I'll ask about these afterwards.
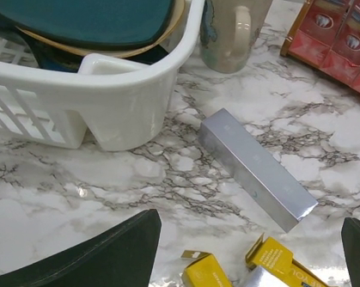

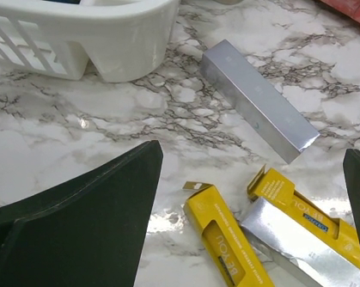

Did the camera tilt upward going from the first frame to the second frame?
no
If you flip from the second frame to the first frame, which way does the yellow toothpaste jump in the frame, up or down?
down
